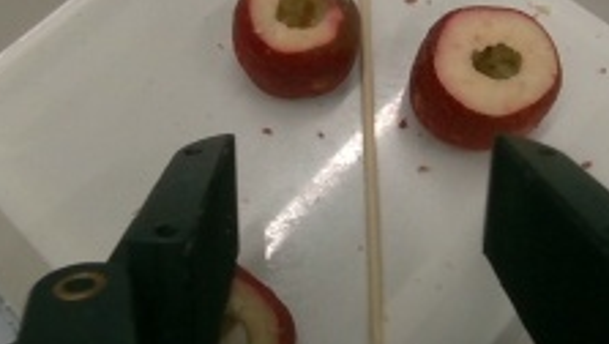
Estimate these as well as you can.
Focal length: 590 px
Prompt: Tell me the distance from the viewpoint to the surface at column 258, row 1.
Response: 5.0 inches.

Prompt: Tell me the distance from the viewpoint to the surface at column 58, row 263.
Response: 5.0 inches.

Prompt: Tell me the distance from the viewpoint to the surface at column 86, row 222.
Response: 5.2 inches.

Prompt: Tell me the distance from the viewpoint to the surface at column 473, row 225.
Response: 5.1 inches.

